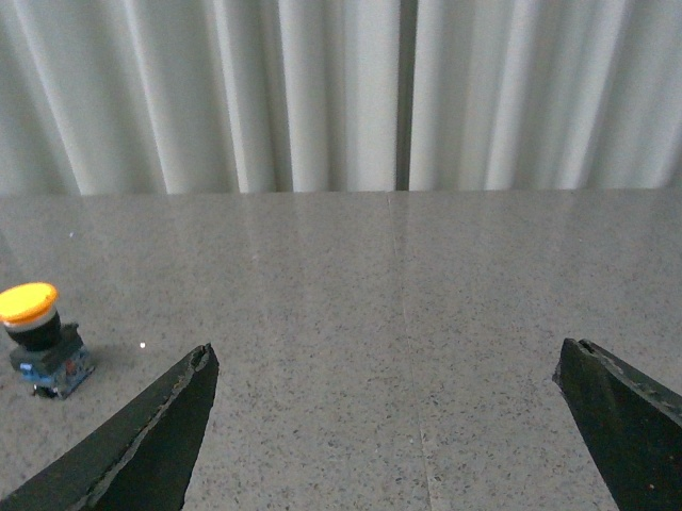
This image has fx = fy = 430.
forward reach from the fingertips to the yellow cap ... 13.7 centimetres.
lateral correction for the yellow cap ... 20.5 centimetres to the left.
